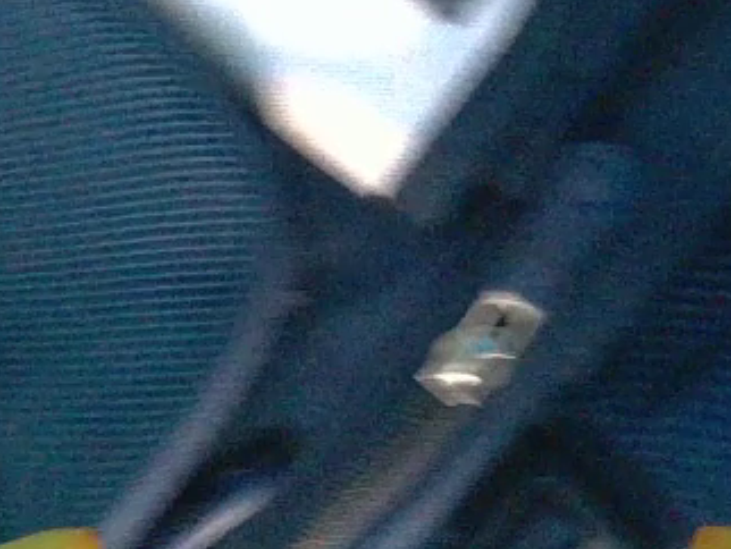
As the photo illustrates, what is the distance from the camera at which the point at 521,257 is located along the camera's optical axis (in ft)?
0.483

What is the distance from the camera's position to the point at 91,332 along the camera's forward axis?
0.149m

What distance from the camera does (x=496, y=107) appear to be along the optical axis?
0.146 metres

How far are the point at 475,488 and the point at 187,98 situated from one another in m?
0.085

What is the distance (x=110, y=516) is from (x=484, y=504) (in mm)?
65

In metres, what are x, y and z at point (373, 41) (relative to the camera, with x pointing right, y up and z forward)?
(0.001, 0.039, 0.149)

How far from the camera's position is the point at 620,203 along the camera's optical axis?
143mm

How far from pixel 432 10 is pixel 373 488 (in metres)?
0.082

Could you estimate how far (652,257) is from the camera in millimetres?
145

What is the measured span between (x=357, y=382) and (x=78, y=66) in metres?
0.072

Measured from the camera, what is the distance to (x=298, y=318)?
0.155 m

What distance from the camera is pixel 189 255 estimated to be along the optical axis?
0.144 m

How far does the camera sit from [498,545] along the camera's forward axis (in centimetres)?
16.1

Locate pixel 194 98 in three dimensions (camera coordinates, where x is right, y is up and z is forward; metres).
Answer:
(-0.028, 0.029, 0.145)

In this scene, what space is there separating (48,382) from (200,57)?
60 millimetres

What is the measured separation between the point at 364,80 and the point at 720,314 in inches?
2.81

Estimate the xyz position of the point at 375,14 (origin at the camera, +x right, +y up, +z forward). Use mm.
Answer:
(2, 44, 148)

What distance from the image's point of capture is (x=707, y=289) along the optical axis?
0.148m
